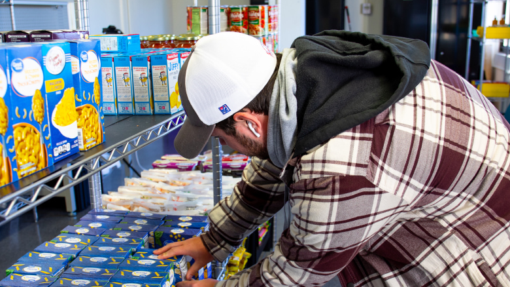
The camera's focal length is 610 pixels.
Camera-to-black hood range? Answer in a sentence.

The black hood sits about 106.1 cm away.

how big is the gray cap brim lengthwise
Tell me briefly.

About 18.6 cm.

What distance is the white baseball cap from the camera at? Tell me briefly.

Close to 107.3 cm.

